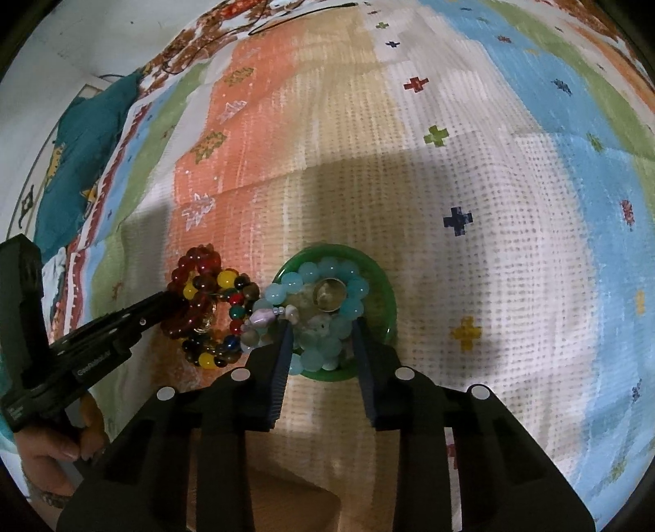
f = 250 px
Q1. What's the distance from my viewpoint to the cloth @ (470, 172)?
A1. 11.7 centimetres

Q2. Which of pixel (446, 231) and pixel (289, 196) is the camera farther from?
A2. Pixel (289, 196)

Q3. Work out how far pixel (351, 273) is from the camera's viewpoint.
A3. 12.5 centimetres

Q4. what depth is pixel (376, 316) at
A4. 12.1 centimetres

Q5. What's the camera depth reading for pixel (435, 187)?
A5. 12.5 centimetres

